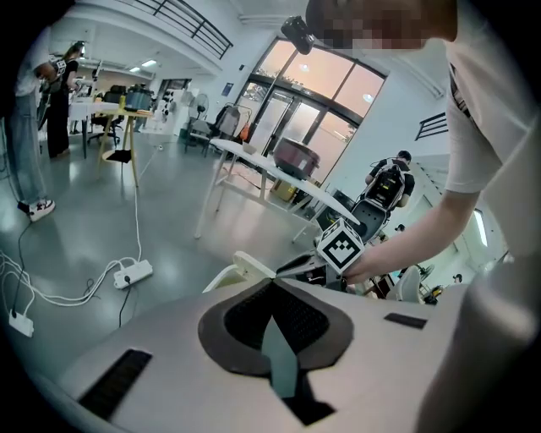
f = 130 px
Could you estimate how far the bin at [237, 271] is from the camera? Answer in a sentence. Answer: Its depth is about 0.46 metres.
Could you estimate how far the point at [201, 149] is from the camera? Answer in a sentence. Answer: Its depth is about 3.17 metres.
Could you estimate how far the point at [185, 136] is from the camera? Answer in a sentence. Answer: Its depth is about 3.18 metres.
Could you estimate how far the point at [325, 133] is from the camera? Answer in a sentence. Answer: Its depth is about 2.83 metres.
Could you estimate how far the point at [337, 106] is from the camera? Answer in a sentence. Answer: Its depth is about 2.43 metres.
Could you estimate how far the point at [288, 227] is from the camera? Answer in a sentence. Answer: Its depth is about 1.92 metres.
